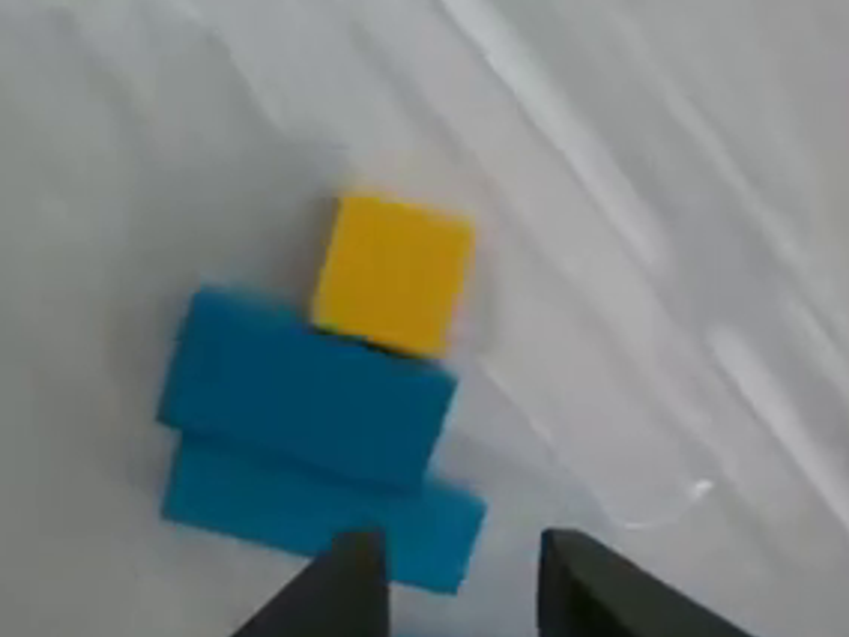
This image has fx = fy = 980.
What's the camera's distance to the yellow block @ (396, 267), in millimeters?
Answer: about 210 mm
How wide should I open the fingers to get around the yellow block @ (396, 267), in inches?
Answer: about 1.2 in
